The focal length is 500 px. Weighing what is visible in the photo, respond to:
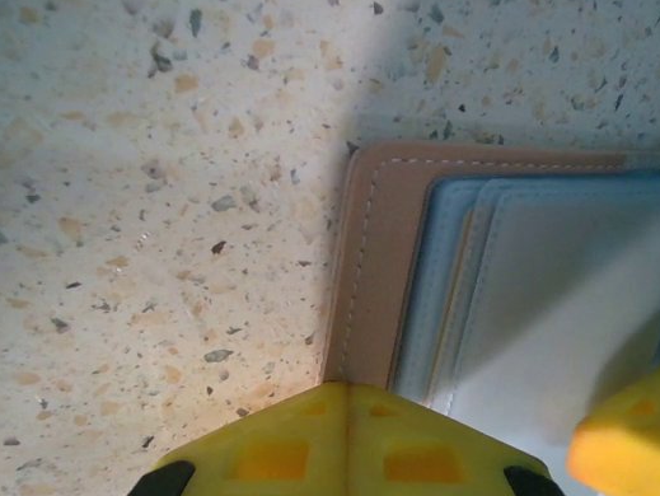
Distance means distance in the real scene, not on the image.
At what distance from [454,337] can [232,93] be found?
2.33 inches

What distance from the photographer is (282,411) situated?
0.08 metres

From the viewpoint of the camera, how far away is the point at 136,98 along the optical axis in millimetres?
63

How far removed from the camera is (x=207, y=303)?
0.08 metres

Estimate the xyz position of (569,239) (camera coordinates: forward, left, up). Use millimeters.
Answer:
(92, -45, 2)

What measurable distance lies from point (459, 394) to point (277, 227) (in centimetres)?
5.2

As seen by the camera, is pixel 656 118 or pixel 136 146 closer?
pixel 136 146

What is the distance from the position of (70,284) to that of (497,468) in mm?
63

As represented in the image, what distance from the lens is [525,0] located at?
0.255 ft

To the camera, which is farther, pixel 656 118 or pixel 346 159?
pixel 656 118

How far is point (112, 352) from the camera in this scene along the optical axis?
3.02 inches

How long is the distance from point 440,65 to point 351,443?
0.192 feet

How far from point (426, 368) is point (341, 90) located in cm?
5.4

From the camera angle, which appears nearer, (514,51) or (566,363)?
(514,51)

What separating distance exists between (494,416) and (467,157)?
0.06 m

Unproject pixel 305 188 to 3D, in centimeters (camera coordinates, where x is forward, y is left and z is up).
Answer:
(7.7, 0.4, 0.9)

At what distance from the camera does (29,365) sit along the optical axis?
73mm

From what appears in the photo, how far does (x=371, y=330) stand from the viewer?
0.298ft

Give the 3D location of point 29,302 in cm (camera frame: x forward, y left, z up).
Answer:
(6.9, 4.1, -0.7)

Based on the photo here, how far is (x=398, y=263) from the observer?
0.284 feet

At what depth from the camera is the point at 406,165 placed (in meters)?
0.08
